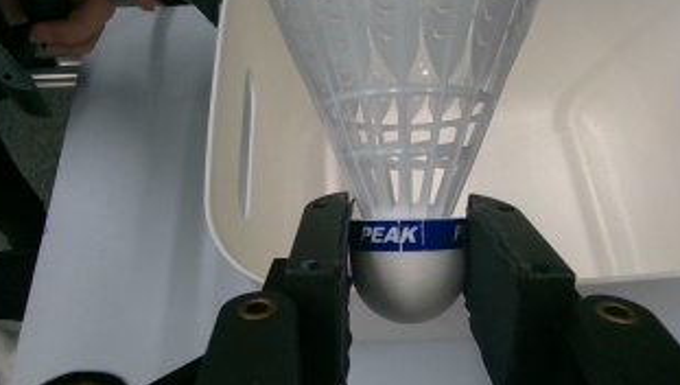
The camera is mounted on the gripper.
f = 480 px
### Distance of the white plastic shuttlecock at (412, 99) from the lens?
0.086 meters

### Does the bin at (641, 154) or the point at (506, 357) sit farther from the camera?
the bin at (641, 154)

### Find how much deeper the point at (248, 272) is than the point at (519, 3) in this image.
0.073 meters

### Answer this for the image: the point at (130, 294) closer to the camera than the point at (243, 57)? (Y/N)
N

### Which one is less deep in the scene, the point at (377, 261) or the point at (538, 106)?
the point at (377, 261)

